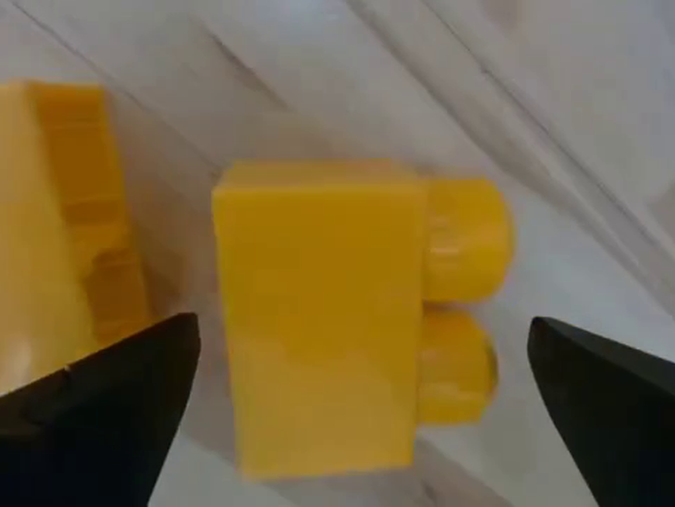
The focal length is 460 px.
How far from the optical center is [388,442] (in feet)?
0.320

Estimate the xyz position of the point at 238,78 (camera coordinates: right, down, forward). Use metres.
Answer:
(-0.021, -0.038, 0.098)

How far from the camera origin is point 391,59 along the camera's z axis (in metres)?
0.100

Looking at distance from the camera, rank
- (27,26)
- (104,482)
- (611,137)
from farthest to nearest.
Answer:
(611,137), (27,26), (104,482)

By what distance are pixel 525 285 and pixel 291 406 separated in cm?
7.0

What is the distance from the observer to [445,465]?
0.461 ft

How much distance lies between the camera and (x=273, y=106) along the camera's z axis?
0.101 meters

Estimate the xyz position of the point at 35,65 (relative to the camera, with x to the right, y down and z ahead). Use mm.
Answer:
(-63, -39, 93)

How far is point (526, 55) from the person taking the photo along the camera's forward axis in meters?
0.103

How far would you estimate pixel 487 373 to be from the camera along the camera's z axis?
0.104m

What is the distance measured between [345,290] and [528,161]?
5.9 centimetres

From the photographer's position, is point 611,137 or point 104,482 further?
point 611,137

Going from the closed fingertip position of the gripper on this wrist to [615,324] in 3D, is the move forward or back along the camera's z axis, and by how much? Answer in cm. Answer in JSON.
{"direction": "forward", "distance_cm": 2.0}

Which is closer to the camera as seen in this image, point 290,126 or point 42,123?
point 42,123

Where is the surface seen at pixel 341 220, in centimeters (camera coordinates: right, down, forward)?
(0.1, -0.6, 8.0)

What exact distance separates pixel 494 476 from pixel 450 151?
0.338 ft

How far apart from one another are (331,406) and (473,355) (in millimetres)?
34

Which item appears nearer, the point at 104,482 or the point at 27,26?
the point at 104,482

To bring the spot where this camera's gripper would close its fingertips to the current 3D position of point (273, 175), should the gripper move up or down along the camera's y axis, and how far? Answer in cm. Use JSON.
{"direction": "up", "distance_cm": 3.4}

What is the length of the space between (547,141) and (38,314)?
11.4 centimetres

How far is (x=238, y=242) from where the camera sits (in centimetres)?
7.9

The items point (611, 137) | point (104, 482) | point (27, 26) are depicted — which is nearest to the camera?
point (104, 482)

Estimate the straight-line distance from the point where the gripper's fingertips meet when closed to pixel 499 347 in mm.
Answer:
43

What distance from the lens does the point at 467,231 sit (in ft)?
0.307

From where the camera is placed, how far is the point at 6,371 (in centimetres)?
8.2

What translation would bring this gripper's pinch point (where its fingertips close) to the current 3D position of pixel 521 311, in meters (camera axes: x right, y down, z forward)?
(0.042, -0.003, 0.016)
